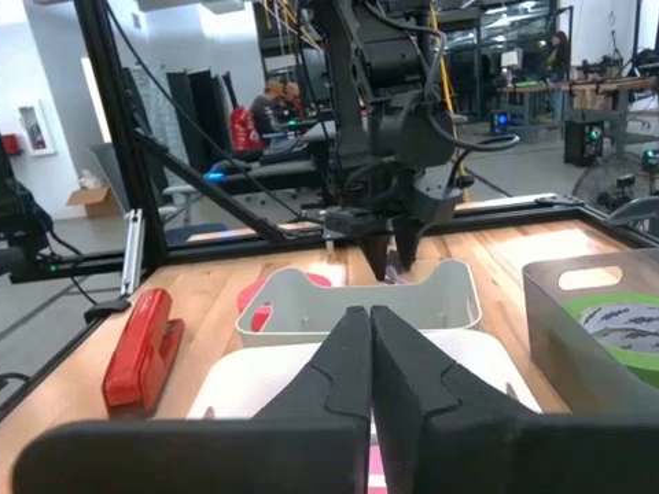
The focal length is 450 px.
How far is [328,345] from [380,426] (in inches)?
0.80

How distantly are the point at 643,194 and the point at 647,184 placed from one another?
18.7 centimetres

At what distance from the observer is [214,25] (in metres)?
4.096

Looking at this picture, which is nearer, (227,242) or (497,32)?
(227,242)

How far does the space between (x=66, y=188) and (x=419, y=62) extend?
513.7 cm

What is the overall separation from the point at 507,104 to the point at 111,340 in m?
5.530

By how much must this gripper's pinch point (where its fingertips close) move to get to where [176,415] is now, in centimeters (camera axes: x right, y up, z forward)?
(-14.6, -13.0, 28.3)

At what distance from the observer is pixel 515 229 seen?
730mm

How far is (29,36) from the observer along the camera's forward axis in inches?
166.98

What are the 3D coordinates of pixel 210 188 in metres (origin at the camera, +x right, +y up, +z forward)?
(-0.199, 0.098, 0.746)

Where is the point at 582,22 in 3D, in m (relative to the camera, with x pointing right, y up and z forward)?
(2.596, 2.299, 4.530)

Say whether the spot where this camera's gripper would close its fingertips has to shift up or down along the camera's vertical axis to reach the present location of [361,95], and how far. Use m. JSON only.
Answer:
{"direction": "up", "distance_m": 0.189}

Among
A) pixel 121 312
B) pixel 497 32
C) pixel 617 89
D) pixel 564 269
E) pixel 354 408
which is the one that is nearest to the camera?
pixel 354 408

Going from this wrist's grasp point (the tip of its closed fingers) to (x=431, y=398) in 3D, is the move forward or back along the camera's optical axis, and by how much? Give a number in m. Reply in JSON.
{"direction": "back", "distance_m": 0.046}

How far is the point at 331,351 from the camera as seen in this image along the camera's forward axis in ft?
0.257

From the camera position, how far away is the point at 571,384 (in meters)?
0.324

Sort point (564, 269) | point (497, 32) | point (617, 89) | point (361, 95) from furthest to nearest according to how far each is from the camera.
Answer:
point (497, 32), point (617, 89), point (361, 95), point (564, 269)

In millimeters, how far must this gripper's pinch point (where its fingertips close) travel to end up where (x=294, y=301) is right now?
359

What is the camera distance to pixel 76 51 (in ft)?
15.391

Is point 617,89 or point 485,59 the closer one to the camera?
point 617,89

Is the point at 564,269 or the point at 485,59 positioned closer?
the point at 564,269

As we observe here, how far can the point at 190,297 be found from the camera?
0.644 meters

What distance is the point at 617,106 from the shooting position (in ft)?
14.219

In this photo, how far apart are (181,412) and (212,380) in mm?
115

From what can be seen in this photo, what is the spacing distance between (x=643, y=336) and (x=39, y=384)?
1.865 feet

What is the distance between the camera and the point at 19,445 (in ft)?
1.253

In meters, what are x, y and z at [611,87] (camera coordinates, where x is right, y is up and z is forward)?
(2.672, 1.513, 4.185)
